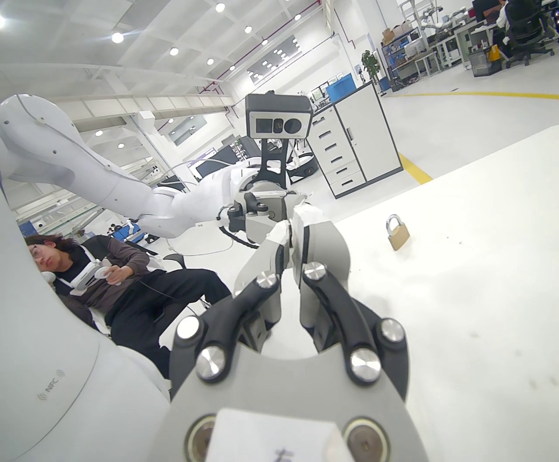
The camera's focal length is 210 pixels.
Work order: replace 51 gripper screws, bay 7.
Give me the direct distance from the point at (403, 299) to the point at (175, 62). Report lengths in metres. Return JSON.
=> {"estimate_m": 6.10}
The point at (268, 75) to the padlock at (398, 234), how far (metres)? Return JSON.
=> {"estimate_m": 6.48}
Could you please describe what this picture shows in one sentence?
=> A robot gripper is seen up close beside a white surface with a small padlock on it, with another robotic arm, a seated person and a large workshop-like room in the background.
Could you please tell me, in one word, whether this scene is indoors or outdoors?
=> Indoors
Compute the depth of the point at (268, 75) in camera coordinates. Report lengths in metres. Return JSON.
=> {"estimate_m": 5.56}
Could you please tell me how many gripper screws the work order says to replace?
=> The work order says to replace 51 gripper screws.
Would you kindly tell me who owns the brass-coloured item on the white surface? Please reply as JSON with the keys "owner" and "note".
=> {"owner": null, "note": "The photo does not show who owns it."}
